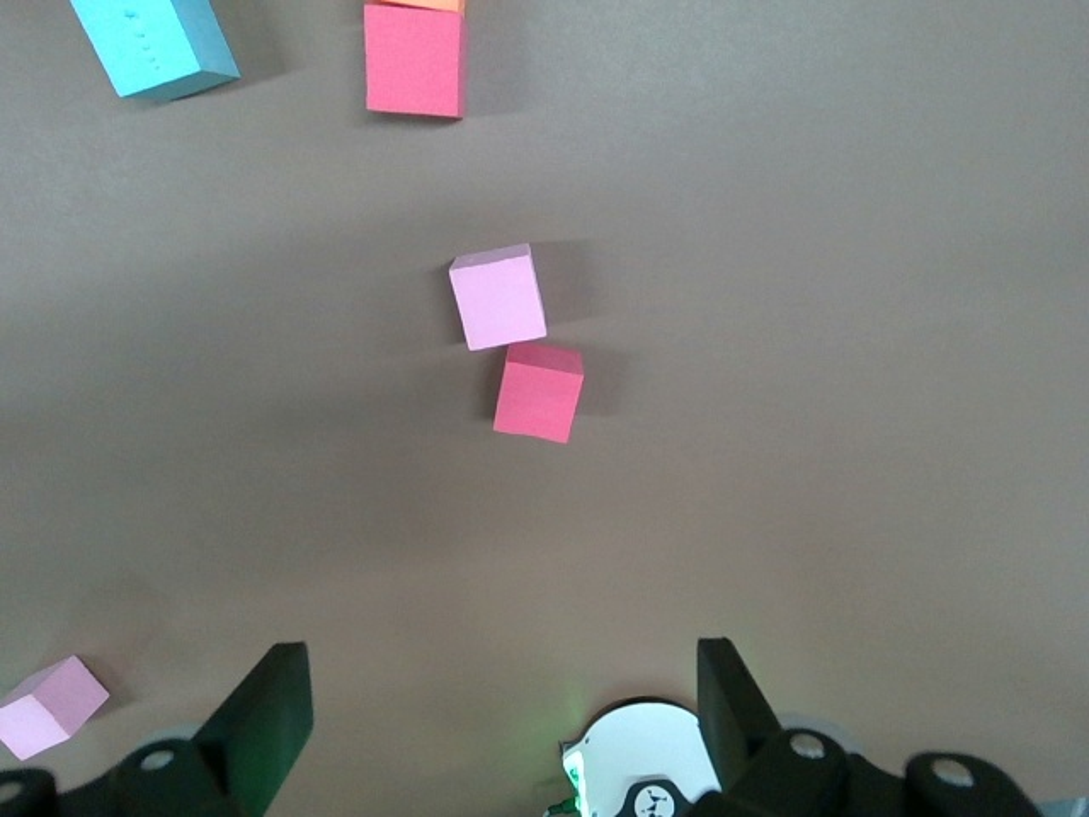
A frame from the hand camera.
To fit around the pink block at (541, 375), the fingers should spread 6.0 cm.
